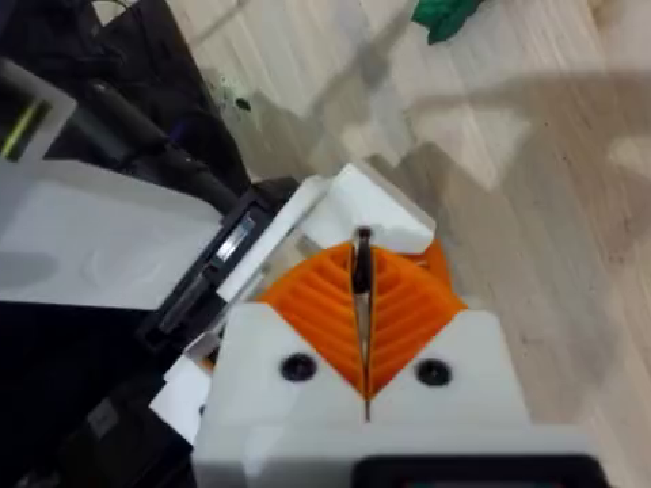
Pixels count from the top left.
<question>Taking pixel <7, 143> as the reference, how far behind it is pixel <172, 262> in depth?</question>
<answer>Pixel <172, 262> is farther by 0.087 m.</answer>
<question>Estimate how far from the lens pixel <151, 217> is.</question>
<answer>The depth is 0.205 m.</answer>
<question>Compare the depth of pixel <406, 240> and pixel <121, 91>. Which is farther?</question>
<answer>My answer is pixel <121, 91>.</answer>
